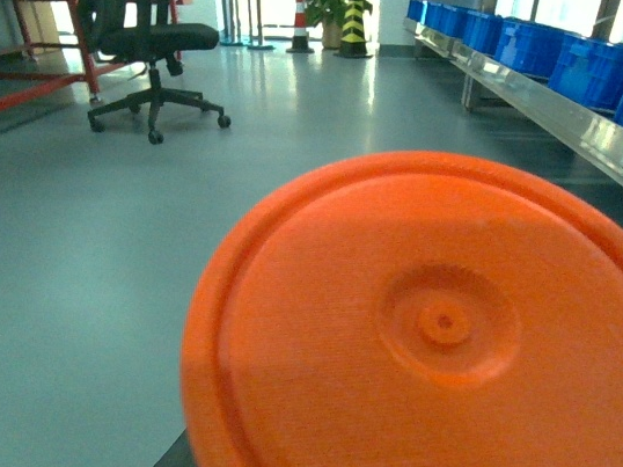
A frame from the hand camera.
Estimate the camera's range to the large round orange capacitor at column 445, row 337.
approx. 6.8 cm
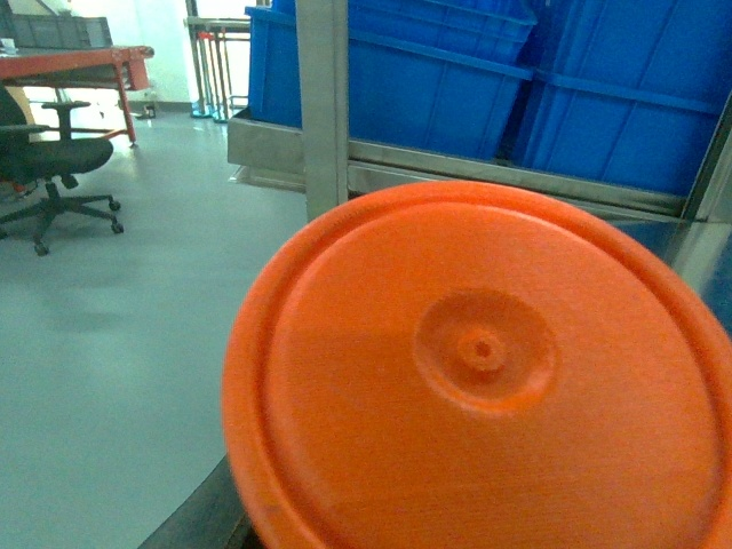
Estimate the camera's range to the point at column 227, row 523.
approx. 6.8 cm
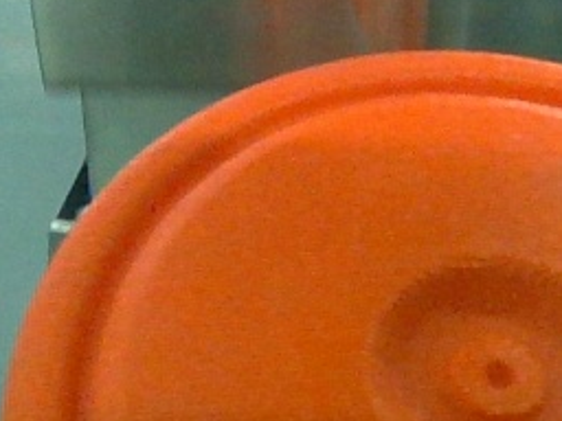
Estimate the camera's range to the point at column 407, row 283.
approx. 7.3 cm
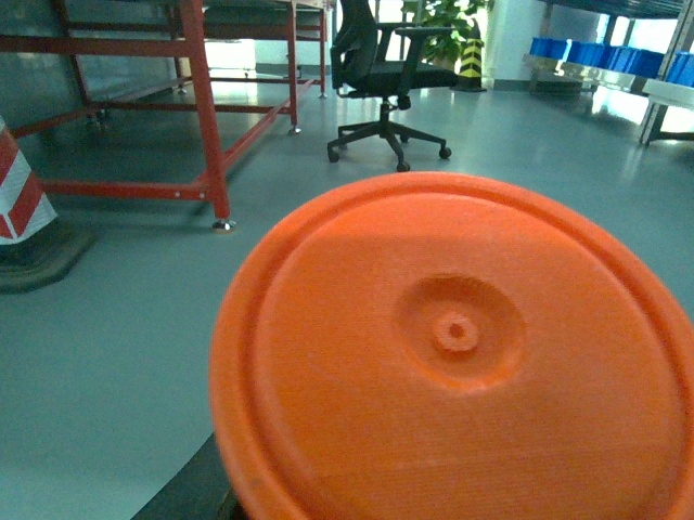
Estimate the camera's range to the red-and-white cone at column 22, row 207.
approx. 118.2 cm
